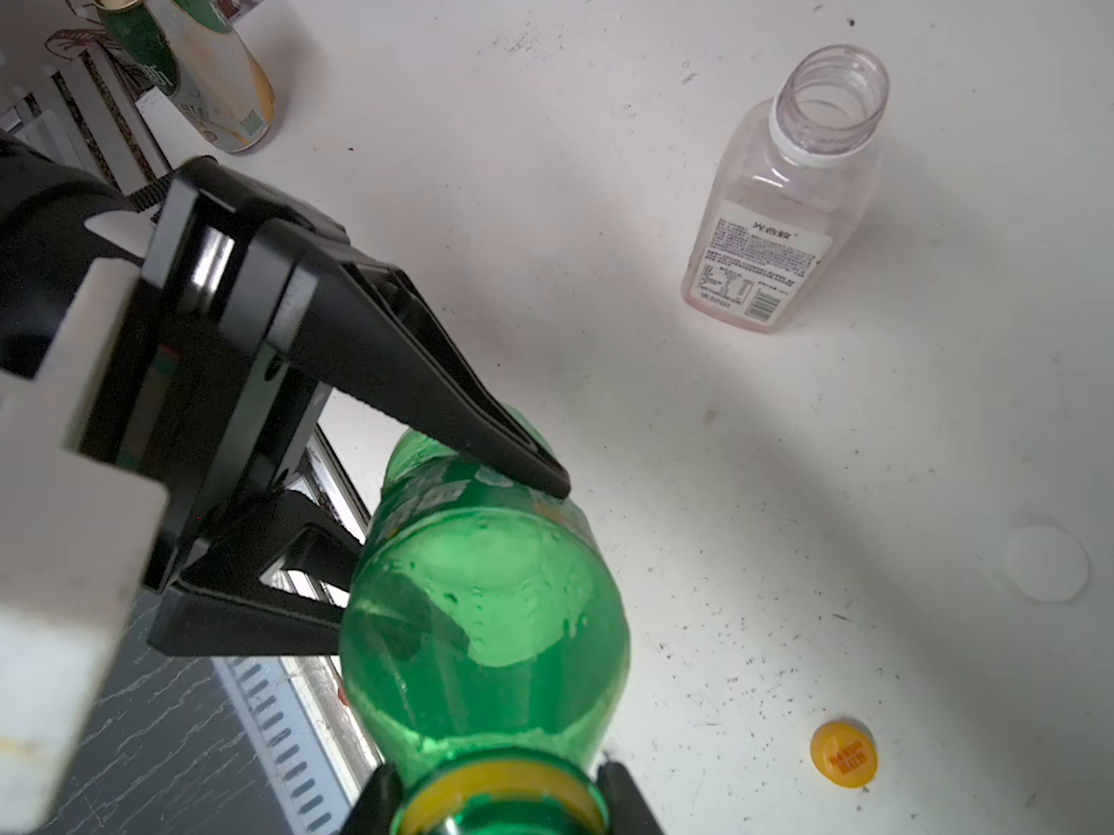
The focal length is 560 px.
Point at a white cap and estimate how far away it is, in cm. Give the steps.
Location: (1046, 562)
Edge pixels: (1039, 603), (1056, 524)
Apparent size = sqrt((1056 - 1039)^2 + (603 - 524)^2) = 81 px
Physical size: about 4.2 cm
Depth = focal length * physical size / apparent size = 560 * 4.2 / 81 = 29.0 cm
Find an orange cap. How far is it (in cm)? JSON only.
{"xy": [842, 753], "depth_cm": 30.2}
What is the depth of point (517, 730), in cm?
8.7
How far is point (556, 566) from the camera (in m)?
0.105
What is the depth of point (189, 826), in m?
0.361
